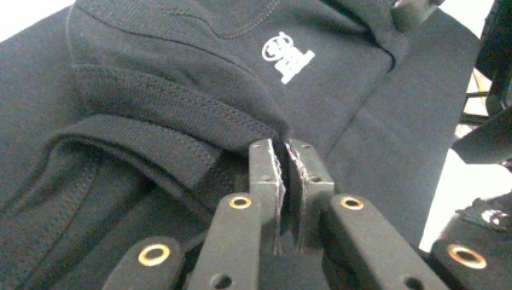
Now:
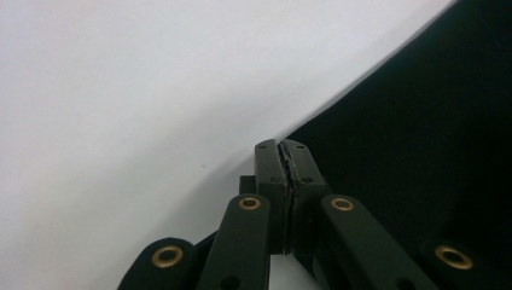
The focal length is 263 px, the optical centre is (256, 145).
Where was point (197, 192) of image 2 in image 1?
out of view
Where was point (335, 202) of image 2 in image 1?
on the gripper
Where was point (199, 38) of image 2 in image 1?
out of view
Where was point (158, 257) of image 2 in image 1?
on the gripper
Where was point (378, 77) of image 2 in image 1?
[50, 29]
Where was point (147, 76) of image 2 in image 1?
out of view
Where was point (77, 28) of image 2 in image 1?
out of view
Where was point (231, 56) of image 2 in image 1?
out of view
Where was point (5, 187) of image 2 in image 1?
out of view
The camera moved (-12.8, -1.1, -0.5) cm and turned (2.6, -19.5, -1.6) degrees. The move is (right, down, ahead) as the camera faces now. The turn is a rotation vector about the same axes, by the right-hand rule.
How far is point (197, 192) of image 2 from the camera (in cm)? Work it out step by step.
In image 1: out of view, so can't triangulate
Depth ≈ 13.2 cm
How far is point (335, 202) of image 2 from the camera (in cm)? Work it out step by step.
In image 1: it moves with the camera, so can't triangulate
Depth ≈ 7.5 cm
